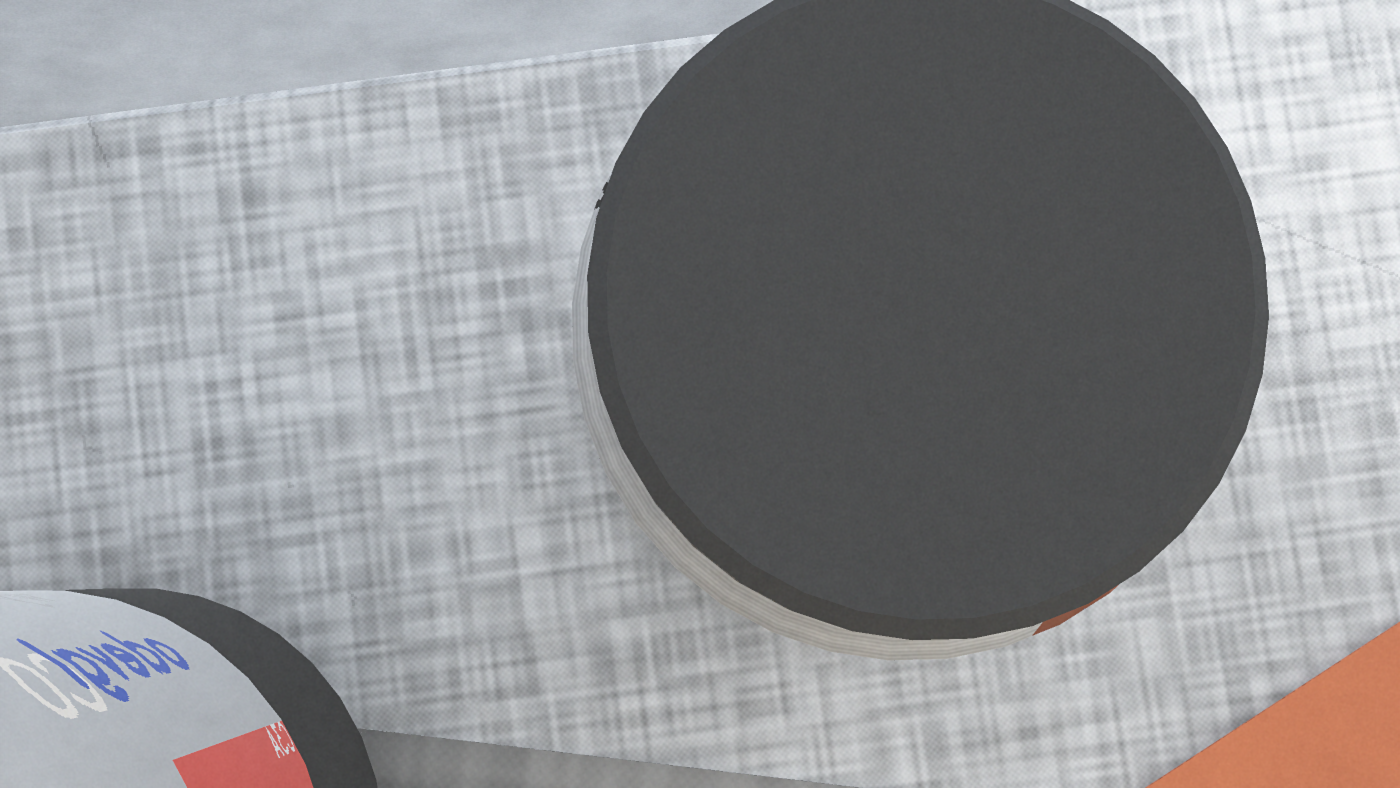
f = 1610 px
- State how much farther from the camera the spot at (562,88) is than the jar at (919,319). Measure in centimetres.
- Approximately 13.4 cm.
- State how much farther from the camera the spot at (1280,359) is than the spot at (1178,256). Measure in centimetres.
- Approximately 12.8 cm.
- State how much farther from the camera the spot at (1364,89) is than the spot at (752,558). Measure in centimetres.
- Approximately 13.7 cm.
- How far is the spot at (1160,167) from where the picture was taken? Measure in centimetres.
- I'd say 15.5 cm.
